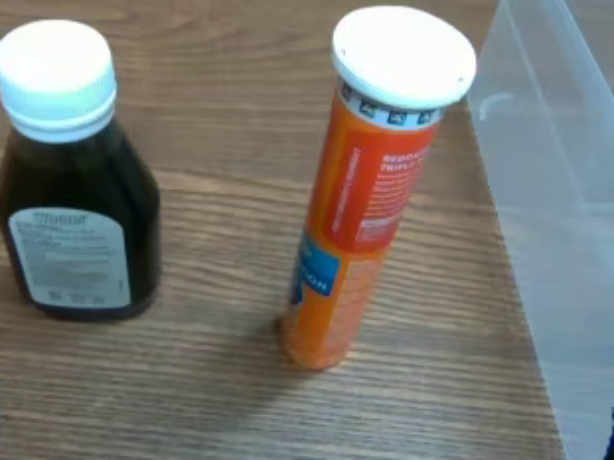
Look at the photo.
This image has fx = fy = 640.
how wide would u say the brown bottle near (76,190) is
(Unit: centimeters) Digits only.

4.2

Say the depth of the white cap near (54,64). (Unit: centimeters) Digits only.

16.5

